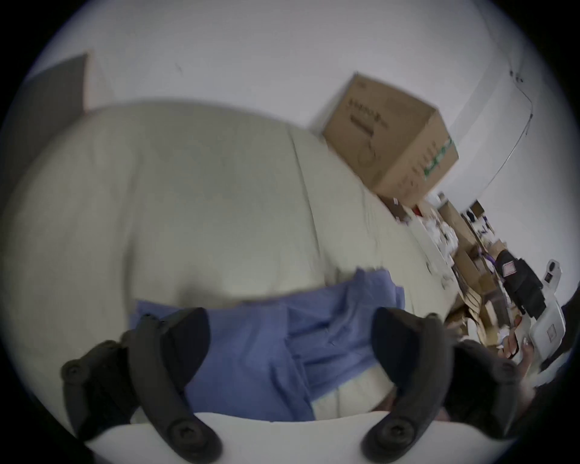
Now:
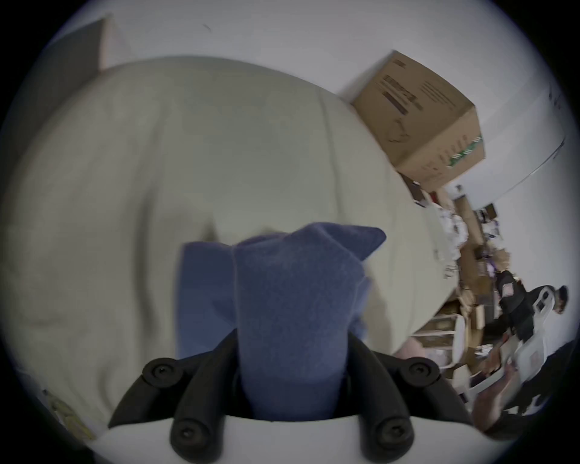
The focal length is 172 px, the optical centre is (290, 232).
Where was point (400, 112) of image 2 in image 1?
[367, 134]
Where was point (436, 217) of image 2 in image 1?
[422, 230]
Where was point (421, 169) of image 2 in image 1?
[397, 186]
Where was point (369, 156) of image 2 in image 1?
[343, 183]
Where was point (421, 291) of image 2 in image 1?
[419, 308]
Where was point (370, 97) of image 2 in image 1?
[338, 126]
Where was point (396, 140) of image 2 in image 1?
[368, 163]
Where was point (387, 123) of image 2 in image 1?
[357, 148]
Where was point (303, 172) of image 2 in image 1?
[273, 210]
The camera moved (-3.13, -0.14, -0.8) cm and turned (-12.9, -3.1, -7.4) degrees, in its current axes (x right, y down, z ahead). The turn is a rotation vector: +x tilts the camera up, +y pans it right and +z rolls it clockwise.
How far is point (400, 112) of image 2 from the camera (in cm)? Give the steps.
Match in image 1: (367, 134)
Lens distortion: too large to triangulate
Depth ≈ 57.0 cm
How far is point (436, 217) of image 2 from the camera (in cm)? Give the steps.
Match in image 1: (422, 230)
Lens distortion: too large to triangulate
Depth ≈ 59.4 cm
